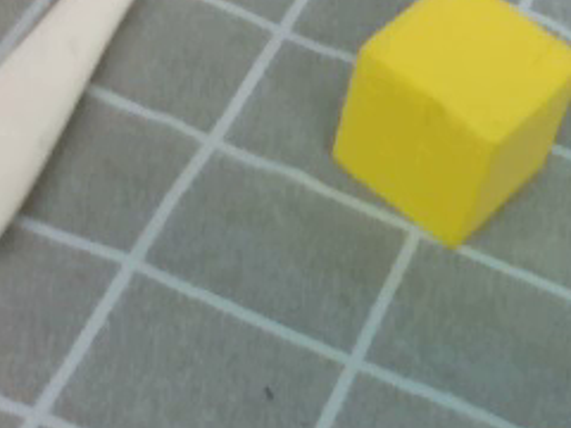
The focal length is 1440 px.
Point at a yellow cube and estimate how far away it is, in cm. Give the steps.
Pixel: (462, 89)
Opposite edges: (385, 196), (520, 15)
Size in the image = √((520 − 385)² + (196 − 15)²) = 226 px
Physical size ≈ 4.8 cm
Depth = focal length × physical size / size in the image = 1440 × 4.8 / 226 = 30.6 cm
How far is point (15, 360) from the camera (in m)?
0.27
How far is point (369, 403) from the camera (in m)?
0.29
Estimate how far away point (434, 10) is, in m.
0.30
